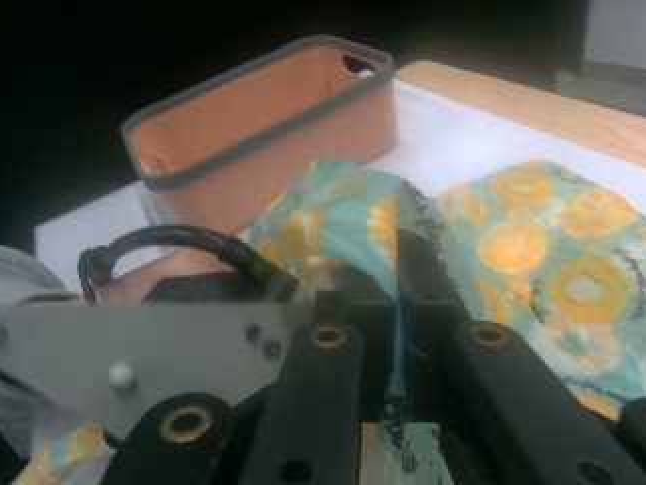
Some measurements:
Input: how far away is the spot at (449, 120) from the camera in this shot
1. 269 millimeters
2. 473 millimeters
3. 1471 millimeters
4. 834 millimeters
Output: 2
Input: how far away is the spot at (160, 85) from the camera in this shot
1. 595 millimeters
2. 304 millimeters
Output: 1
Input: how far away is the spot at (410, 407) from the camera in this shot
1. 77 millimeters
2. 41 millimeters
Output: 1
